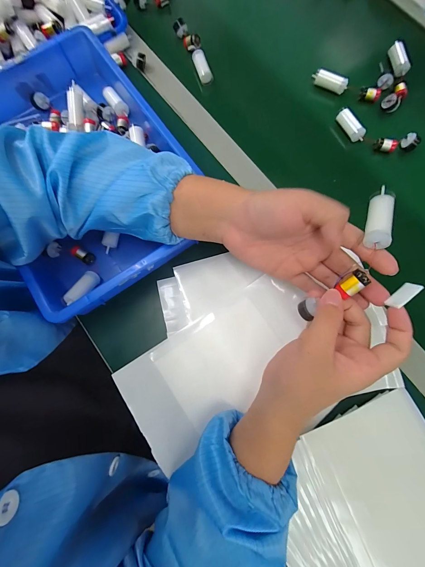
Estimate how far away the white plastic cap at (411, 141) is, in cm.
39.1
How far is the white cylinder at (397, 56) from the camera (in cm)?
42.6
